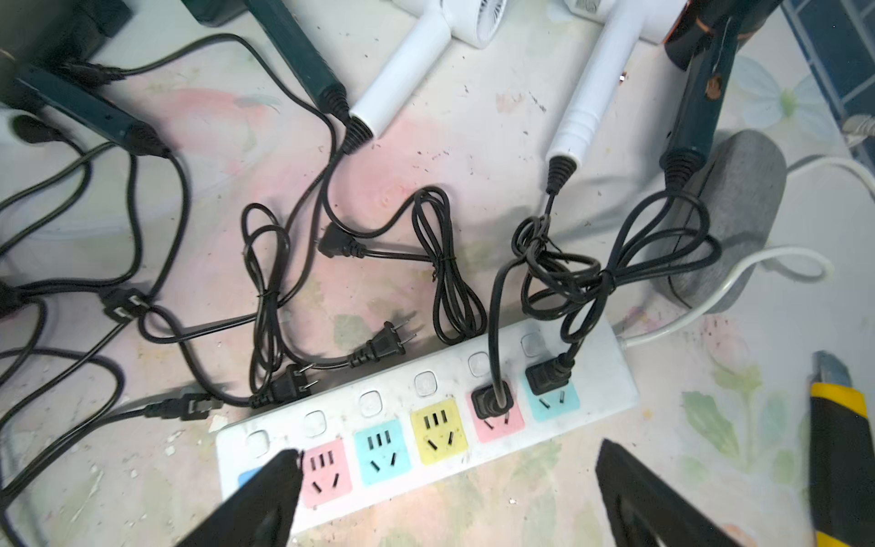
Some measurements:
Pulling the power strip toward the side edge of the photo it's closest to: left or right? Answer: Right
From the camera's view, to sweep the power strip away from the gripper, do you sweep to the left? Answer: No
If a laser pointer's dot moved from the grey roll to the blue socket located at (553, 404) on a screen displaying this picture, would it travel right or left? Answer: Left
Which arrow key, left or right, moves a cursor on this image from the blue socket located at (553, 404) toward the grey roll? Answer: Right
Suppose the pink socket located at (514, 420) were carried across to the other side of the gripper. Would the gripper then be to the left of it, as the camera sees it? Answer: No
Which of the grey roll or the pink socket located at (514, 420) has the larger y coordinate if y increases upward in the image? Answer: The grey roll
